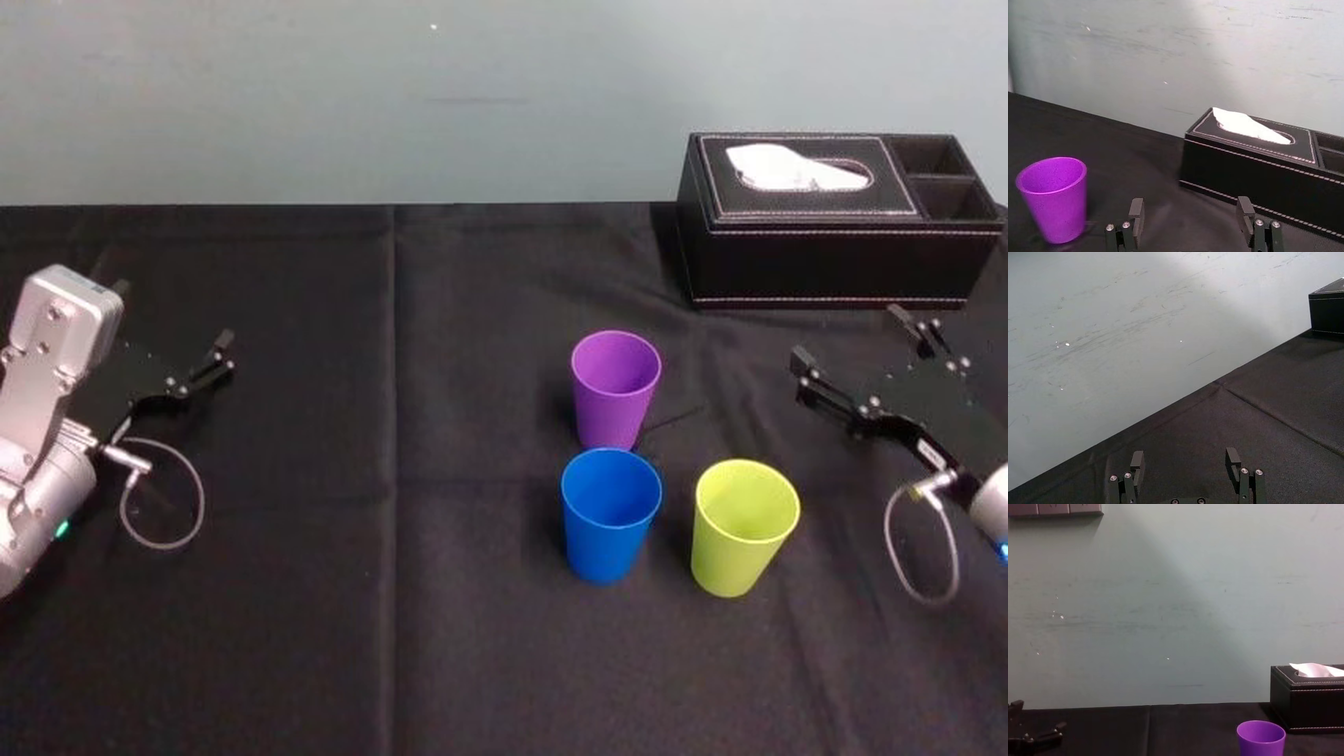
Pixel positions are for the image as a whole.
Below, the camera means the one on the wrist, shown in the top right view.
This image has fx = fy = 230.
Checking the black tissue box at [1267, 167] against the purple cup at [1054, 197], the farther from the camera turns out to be the black tissue box.
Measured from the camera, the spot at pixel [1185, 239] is twenty-seven centimetres away.
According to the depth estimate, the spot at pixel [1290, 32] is fifty-eight centimetres from the camera.
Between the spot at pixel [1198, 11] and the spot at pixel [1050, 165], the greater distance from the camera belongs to the spot at pixel [1198, 11].
